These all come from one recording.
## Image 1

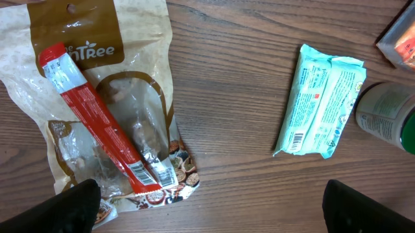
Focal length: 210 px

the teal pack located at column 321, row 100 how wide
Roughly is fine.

That'd be about 7 cm.

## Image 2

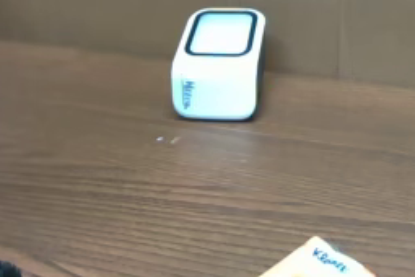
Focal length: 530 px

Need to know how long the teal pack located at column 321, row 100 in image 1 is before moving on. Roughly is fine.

Looks like 12 cm.

